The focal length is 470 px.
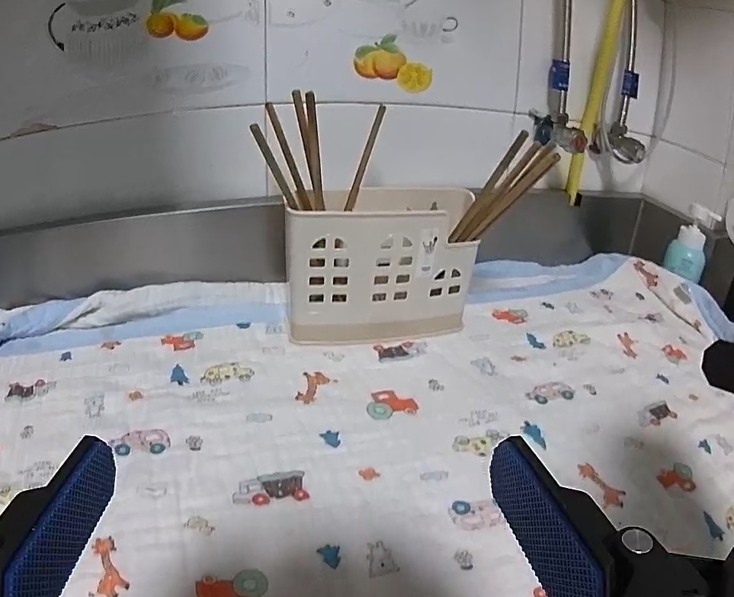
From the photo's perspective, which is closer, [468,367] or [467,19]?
[468,367]

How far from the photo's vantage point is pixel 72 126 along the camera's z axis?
0.406 metres

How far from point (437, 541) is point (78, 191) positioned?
49.2cm

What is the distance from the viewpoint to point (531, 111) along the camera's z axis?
1.931ft

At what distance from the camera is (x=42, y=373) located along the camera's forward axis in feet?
1.252

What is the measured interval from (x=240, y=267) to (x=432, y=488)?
329 millimetres

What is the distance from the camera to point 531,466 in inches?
3.86

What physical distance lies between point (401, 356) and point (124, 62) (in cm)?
42.0

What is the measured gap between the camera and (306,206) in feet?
1.455

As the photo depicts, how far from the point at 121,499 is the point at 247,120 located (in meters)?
0.397

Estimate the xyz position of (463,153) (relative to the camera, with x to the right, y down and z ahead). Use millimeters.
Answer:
(130, -189, 589)

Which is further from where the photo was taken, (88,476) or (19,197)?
(19,197)

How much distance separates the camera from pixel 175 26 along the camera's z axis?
0.398 m

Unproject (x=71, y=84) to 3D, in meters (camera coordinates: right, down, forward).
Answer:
(-0.301, -0.230, 0.384)

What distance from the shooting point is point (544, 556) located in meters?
0.082

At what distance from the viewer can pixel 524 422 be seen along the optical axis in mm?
392

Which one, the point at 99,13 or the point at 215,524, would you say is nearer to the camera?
the point at 215,524
